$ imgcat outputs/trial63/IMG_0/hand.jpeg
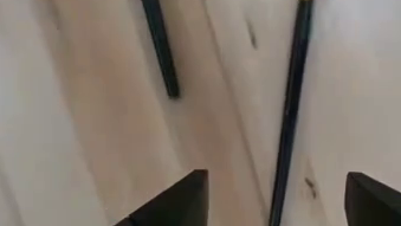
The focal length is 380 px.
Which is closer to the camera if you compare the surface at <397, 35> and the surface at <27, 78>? the surface at <397, 35>
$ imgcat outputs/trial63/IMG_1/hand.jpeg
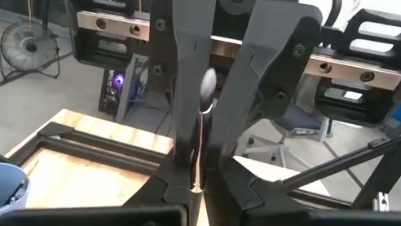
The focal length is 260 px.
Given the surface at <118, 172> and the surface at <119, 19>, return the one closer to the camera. the surface at <119, 19>
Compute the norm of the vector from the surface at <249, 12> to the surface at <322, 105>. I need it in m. 0.069m
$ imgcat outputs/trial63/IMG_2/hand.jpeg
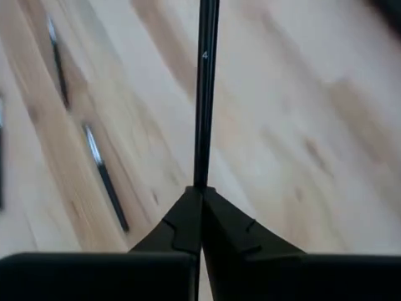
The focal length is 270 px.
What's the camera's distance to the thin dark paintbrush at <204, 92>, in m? 0.097m
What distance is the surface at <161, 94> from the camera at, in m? 0.306m
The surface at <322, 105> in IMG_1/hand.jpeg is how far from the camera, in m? 0.159m
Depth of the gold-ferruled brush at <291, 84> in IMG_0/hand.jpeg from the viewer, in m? 0.169m
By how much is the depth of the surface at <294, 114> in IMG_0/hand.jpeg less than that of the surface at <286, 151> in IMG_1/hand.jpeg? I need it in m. 2.310m
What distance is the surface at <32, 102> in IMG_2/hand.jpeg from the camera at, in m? 0.312m
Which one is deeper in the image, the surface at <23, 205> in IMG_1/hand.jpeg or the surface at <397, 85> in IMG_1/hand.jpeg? the surface at <23, 205> in IMG_1/hand.jpeg
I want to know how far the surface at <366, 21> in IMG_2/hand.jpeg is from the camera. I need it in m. 0.313m
